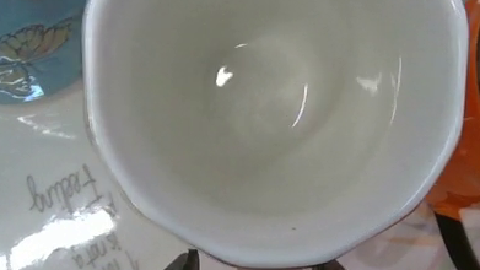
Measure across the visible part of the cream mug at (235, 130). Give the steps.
True size ~ 7.5 cm
Opposite edges: (91, 130), (459, 130)
Size in pixels = 459 - 91 = 368 px
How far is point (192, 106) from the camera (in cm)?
12.0
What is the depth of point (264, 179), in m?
0.116
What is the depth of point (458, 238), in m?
0.206
